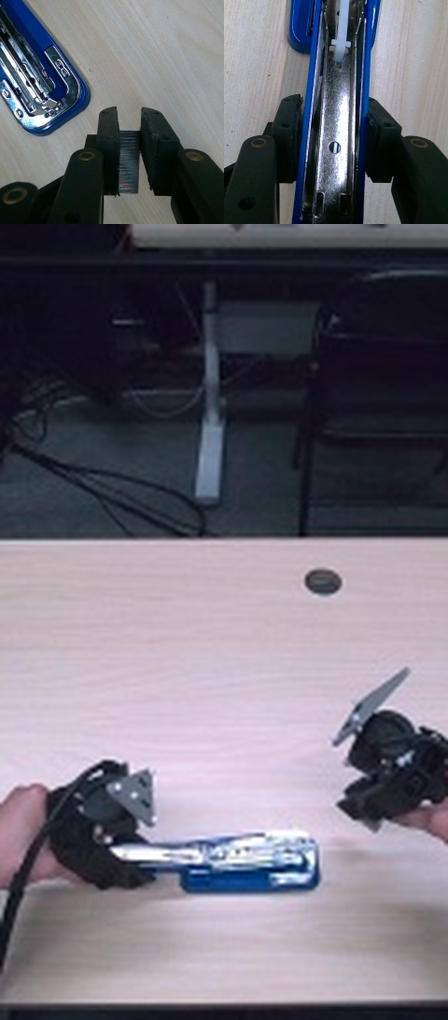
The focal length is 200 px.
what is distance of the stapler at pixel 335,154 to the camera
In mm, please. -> About 74 mm.
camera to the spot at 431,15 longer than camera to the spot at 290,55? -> Yes.
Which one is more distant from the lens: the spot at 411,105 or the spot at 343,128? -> The spot at 411,105.
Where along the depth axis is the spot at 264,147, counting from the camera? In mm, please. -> About 64 mm.
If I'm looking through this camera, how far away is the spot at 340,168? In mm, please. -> About 74 mm.
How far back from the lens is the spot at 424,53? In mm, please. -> About 133 mm.
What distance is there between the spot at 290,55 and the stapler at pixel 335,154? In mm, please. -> About 69 mm.
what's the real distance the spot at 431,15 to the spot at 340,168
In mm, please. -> About 119 mm.
